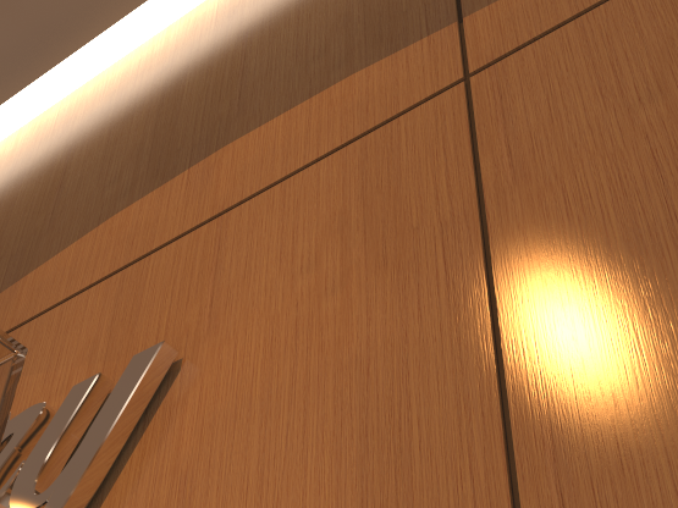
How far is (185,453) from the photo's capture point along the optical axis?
4.68 ft

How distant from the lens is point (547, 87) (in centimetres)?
141

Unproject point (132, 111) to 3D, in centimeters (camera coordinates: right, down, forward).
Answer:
(-43, -30, 221)

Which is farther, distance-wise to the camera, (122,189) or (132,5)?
(132,5)

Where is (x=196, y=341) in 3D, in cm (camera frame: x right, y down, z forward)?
(-21, 13, 157)

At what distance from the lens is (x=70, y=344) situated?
1791 millimetres

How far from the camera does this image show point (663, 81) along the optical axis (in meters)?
1.29

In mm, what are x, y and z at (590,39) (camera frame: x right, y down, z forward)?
(323, -277, 1415)

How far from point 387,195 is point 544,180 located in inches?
9.8

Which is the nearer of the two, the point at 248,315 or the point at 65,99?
the point at 248,315

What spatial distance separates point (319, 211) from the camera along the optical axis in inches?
61.6

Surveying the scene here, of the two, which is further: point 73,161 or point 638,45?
point 73,161

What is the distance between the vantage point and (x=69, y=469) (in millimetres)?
1496

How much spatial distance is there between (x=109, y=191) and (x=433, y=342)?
0.99 m

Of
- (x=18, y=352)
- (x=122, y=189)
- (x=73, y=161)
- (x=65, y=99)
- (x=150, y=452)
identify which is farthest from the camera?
(x=65, y=99)

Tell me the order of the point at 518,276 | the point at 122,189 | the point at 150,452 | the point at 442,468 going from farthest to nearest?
the point at 122,189 → the point at 150,452 → the point at 518,276 → the point at 442,468

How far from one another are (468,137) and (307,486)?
510mm

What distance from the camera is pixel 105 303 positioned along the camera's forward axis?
1.80m

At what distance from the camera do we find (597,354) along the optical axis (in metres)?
1.11

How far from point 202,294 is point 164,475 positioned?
307 millimetres

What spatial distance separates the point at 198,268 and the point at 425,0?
1.84 feet

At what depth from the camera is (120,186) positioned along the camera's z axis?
2038 millimetres

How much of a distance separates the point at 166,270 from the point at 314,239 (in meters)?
0.32
